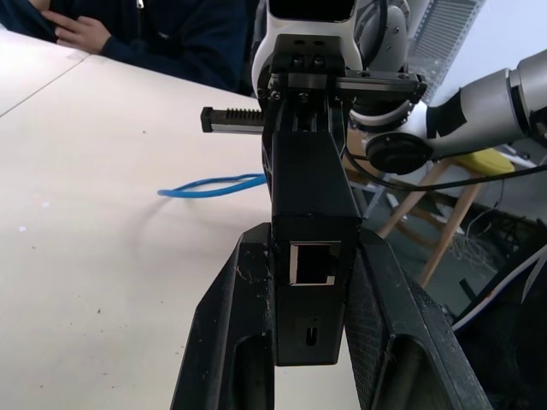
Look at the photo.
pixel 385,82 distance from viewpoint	15.1 cm
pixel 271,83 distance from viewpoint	15.4 cm
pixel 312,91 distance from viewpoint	16.0 cm
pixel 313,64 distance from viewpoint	14.9 cm
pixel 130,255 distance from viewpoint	28.0 cm
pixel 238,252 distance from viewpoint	7.8 cm
